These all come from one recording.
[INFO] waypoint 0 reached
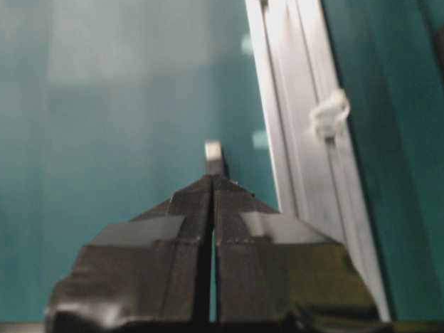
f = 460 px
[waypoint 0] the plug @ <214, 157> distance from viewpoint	37.1cm
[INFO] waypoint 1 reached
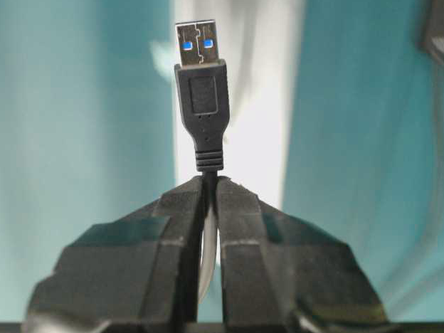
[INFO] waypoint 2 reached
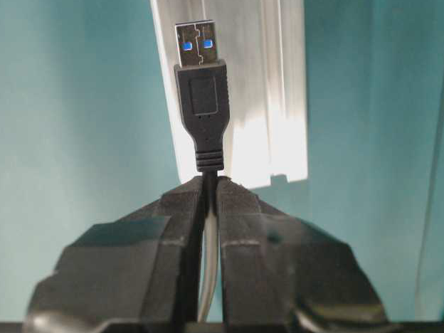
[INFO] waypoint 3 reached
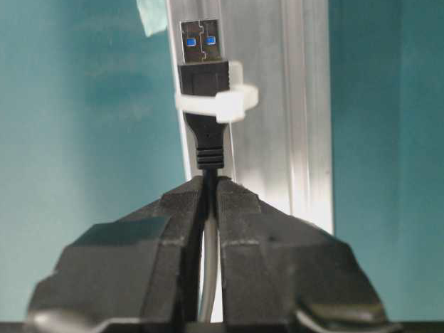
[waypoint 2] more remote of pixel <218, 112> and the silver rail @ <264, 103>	The silver rail @ <264, 103>
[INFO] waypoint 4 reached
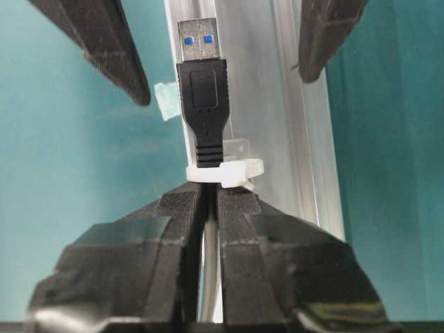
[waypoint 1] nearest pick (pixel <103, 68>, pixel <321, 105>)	Pixel <103, 68>
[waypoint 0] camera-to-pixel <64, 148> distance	40.0cm
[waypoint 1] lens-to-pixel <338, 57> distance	28.7cm
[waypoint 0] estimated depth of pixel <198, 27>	42.7cm
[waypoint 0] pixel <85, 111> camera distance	40.9cm
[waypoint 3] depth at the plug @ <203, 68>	14.8cm
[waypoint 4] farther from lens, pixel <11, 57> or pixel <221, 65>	Pixel <11, 57>
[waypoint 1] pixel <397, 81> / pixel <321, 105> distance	5.3cm
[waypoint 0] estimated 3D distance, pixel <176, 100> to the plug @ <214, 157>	6.8cm
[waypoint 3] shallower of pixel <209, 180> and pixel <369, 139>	Pixel <209, 180>
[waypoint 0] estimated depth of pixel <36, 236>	37.8cm
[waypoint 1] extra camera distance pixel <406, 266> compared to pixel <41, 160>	11.9cm
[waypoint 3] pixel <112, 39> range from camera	18.9cm
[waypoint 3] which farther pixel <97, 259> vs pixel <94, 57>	Pixel <94, 57>
